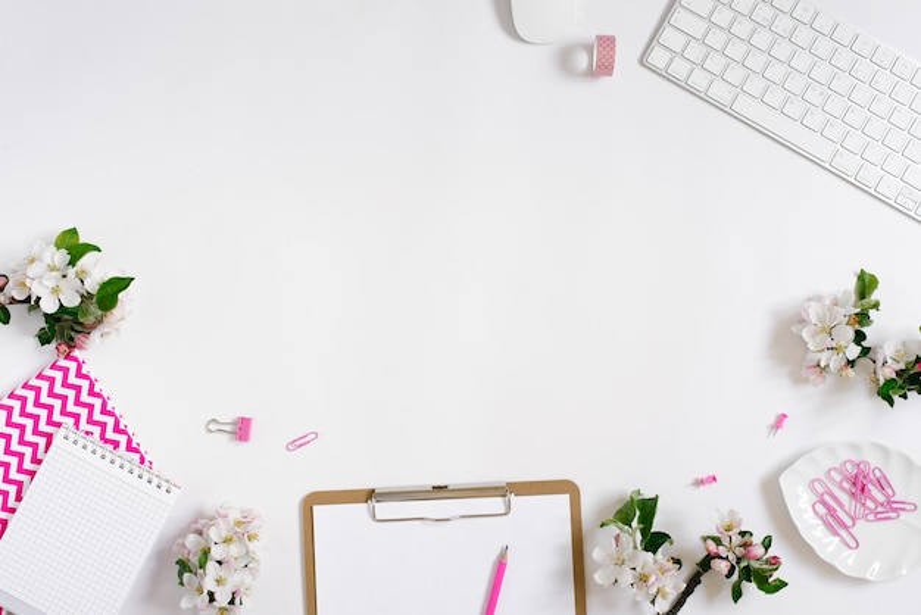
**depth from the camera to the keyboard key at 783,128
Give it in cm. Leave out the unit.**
113.9

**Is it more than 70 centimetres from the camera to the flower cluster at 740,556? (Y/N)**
Y

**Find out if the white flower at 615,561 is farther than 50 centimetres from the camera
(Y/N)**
Y

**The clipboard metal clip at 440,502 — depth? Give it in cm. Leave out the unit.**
111.8

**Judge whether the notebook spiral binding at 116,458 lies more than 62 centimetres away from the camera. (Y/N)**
Y

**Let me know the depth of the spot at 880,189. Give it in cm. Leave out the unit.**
113.9

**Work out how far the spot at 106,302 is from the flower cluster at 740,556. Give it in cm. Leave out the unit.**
56.0

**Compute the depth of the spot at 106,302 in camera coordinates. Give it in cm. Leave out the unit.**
108.7

